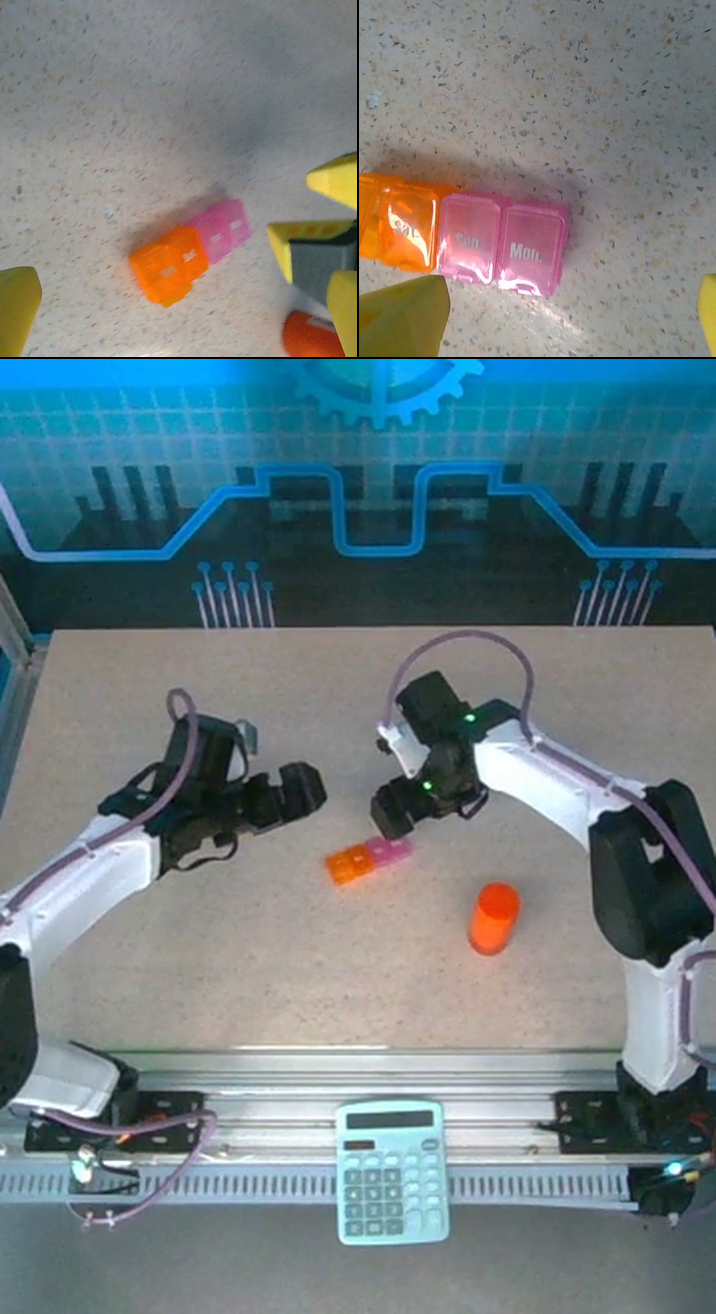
Query: Should the TCP slide left or right to align with the containers @ (441, 229)?
Result: left
Query: How far forward, along the gripper's axis, is the containers @ (441, 229) from the tips of the jaws? In centimetres, please. Leave out the unit.
Result: 4.8
